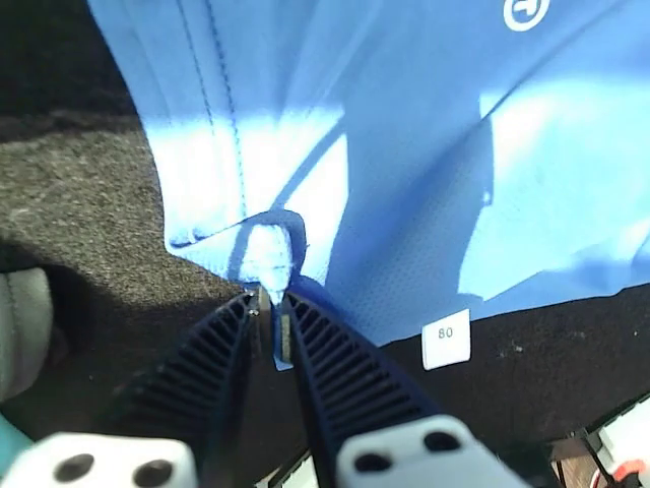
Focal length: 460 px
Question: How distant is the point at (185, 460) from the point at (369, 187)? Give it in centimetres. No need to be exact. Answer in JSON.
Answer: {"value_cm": 9}

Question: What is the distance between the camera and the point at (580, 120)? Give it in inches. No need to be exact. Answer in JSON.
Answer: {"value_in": 6}

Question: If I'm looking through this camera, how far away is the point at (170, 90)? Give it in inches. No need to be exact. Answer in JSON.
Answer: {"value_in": 5}

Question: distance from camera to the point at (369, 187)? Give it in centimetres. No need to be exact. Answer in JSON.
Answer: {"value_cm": 14}

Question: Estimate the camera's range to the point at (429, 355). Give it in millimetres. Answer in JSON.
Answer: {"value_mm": 209}

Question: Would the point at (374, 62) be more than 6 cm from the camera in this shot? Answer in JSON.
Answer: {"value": true}

